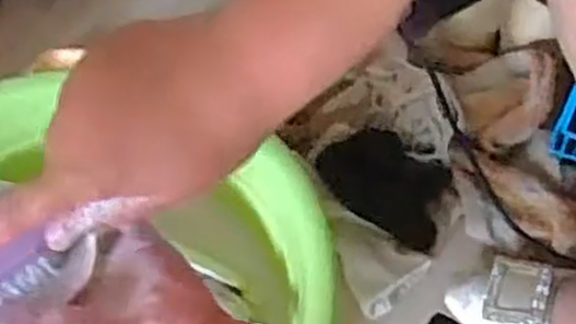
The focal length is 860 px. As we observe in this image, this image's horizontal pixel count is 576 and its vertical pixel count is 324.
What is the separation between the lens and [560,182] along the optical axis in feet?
2.337

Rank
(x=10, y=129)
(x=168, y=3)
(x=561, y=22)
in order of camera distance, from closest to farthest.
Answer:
(x=561, y=22) → (x=10, y=129) → (x=168, y=3)

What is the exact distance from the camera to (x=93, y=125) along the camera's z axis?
1.163 ft

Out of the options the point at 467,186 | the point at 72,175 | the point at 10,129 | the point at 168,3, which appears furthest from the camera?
the point at 168,3

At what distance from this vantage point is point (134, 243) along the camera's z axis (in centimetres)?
39.9

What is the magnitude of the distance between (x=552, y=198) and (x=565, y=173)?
42 millimetres

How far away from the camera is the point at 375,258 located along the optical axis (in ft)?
2.282

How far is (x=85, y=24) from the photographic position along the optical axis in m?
0.895

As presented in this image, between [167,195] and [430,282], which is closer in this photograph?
[167,195]

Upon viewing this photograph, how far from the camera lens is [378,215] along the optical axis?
0.713 metres

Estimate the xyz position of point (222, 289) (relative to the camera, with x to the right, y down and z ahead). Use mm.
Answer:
(-45, 88, 600)

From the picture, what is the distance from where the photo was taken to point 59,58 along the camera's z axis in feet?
2.756

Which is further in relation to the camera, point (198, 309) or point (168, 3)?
point (168, 3)

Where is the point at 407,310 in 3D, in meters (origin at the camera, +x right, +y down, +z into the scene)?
(0.094, 0.117, 0.677)

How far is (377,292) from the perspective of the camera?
68.1cm

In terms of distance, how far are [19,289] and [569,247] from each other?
456 mm

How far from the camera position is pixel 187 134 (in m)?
0.353

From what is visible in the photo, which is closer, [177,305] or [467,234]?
[177,305]

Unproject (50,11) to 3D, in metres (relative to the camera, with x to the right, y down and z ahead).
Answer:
(-0.249, -0.158, 0.910)

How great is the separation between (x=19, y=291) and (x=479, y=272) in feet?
1.367

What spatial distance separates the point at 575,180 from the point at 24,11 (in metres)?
0.577

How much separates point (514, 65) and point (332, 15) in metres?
0.461
